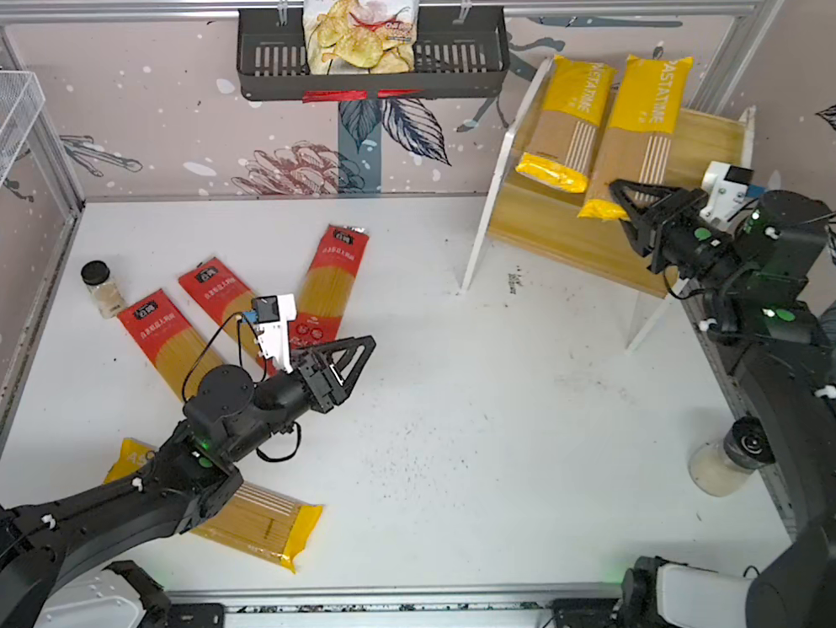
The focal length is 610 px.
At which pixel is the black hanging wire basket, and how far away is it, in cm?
(461, 52), 95.9 cm
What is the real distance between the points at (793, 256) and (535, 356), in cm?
48.0
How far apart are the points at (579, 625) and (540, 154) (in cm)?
58.2
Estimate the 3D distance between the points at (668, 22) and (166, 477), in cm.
100.4
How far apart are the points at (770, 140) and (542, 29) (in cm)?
39.0
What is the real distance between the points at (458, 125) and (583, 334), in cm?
44.3
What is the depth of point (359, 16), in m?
0.887
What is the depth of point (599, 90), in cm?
87.7
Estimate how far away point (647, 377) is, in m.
0.979
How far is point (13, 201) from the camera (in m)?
1.082
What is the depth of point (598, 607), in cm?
76.0
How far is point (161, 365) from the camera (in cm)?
98.4
